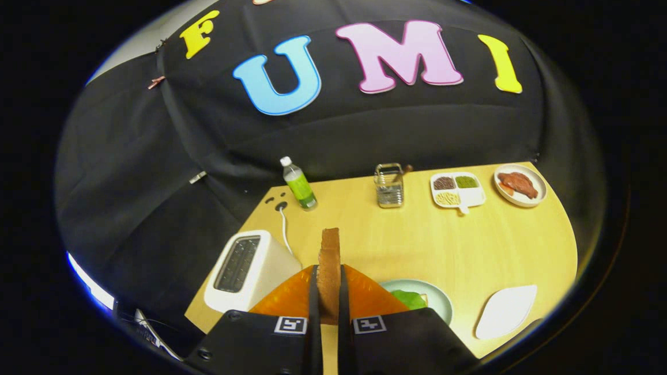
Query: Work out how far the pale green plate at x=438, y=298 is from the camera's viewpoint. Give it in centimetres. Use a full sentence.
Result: The estimated depth of the pale green plate at x=438, y=298 from the camera is 24.8 cm.
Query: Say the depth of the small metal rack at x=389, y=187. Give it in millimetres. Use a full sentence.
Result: The small metal rack at x=389, y=187 is at a depth of 507 mm.
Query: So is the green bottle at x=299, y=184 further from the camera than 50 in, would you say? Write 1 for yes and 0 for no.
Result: 0
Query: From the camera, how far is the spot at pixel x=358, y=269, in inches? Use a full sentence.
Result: Along the camera's viewing axis, the spot at pixel x=358, y=269 is 15.4 in out.
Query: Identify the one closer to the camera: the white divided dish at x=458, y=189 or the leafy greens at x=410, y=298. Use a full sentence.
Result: Of the white divided dish at x=458, y=189 and the leafy greens at x=410, y=298, the one in front from the camera's view is the leafy greens.
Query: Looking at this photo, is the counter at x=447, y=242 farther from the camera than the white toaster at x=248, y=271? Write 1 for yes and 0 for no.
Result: 1
